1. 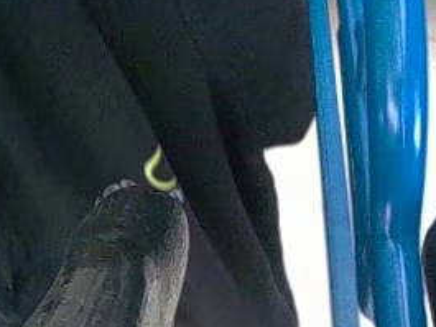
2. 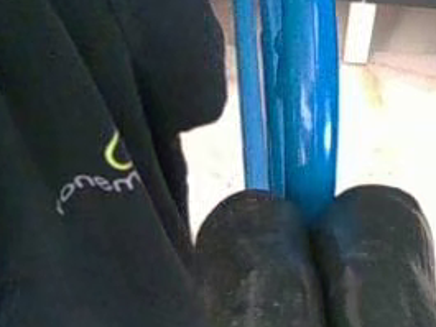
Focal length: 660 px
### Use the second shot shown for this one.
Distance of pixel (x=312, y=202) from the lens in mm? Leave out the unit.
95

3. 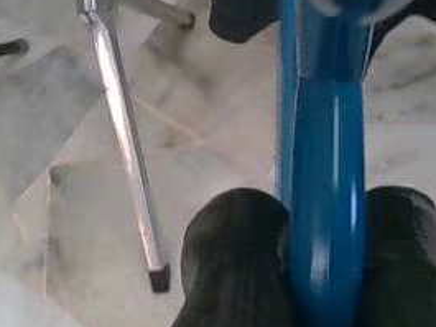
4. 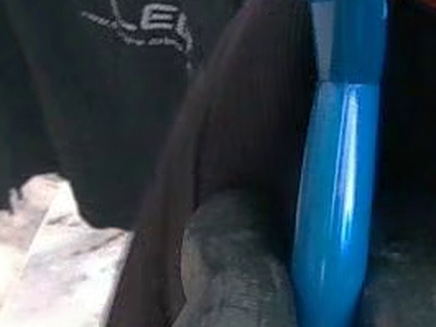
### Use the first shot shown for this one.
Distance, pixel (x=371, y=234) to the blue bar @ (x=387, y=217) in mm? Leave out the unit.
4

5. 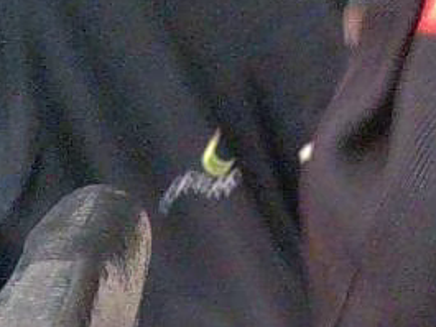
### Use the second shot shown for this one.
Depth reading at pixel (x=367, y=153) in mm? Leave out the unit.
962

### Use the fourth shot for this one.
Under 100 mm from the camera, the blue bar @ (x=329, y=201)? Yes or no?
Yes

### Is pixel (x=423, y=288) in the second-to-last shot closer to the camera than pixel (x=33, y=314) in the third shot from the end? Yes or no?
Yes

